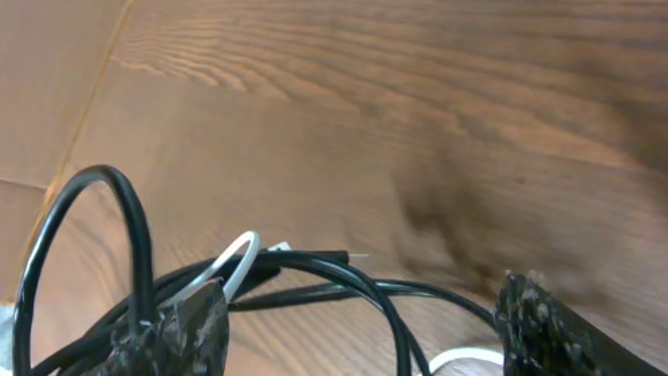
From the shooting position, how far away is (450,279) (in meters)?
0.230

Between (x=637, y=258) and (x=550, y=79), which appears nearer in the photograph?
(x=637, y=258)

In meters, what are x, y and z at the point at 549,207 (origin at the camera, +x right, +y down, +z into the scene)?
(0.102, 0.009, 0.203)

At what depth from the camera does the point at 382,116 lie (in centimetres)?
29.0

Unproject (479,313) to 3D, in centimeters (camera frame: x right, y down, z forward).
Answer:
(7.1, 6.1, 21.3)

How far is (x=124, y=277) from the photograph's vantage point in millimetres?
506

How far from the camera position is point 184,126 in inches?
19.61

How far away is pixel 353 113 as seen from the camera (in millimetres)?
310

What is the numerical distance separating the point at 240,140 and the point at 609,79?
30.1 cm

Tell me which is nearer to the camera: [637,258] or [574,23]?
[637,258]

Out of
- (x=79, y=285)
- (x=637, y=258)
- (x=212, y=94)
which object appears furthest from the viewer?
(x=79, y=285)

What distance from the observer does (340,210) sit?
297 mm

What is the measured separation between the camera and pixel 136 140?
0.589m

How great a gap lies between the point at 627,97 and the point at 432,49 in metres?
0.120

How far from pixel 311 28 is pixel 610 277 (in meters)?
0.294

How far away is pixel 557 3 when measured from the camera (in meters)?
0.222

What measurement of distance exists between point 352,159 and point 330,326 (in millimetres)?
110

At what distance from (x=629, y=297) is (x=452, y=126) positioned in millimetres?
122

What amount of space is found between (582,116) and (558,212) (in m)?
0.048

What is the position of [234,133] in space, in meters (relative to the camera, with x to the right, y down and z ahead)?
(-0.095, -0.052, 0.418)

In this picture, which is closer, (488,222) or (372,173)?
(488,222)

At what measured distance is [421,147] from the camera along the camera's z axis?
0.262 meters

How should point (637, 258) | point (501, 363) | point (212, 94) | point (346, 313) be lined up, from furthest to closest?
1. point (212, 94)
2. point (346, 313)
3. point (501, 363)
4. point (637, 258)
